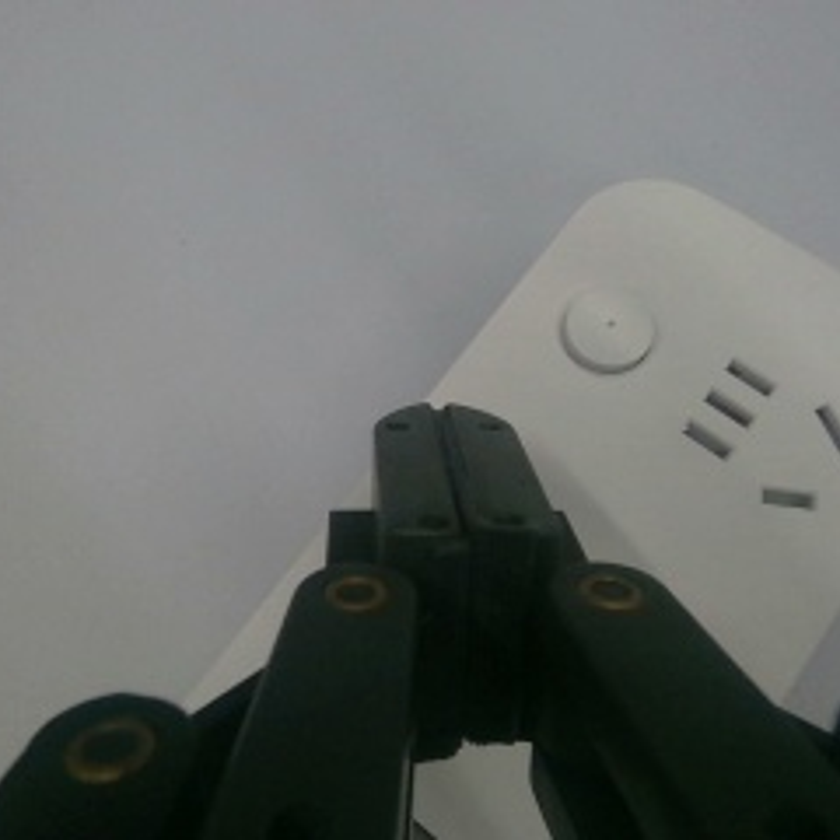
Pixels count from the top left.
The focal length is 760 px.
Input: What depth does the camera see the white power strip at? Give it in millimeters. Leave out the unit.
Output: 119
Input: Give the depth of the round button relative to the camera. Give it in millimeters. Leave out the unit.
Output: 123
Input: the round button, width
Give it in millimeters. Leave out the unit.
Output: 14
